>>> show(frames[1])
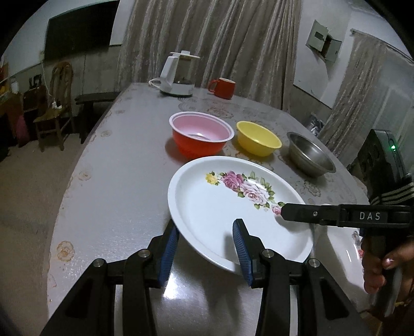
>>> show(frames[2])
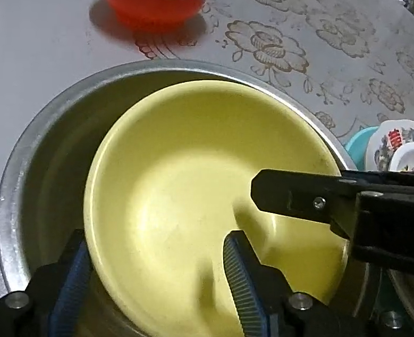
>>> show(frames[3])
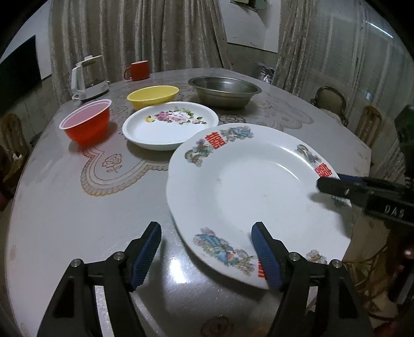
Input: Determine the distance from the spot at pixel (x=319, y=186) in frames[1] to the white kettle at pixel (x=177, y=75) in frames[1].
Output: 586mm.
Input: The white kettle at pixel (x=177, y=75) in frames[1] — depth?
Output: 481mm.
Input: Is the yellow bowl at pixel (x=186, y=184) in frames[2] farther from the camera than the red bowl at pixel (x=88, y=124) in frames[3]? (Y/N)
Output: N.
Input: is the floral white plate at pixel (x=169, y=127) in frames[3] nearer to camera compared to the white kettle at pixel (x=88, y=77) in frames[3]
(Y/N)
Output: Y.
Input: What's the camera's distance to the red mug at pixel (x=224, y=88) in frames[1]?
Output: 627mm.
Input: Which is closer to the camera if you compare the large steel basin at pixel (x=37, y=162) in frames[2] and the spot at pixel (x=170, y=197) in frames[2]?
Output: The large steel basin at pixel (x=37, y=162) in frames[2].
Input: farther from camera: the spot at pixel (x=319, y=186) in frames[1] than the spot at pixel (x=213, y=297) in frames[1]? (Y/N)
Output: Y.
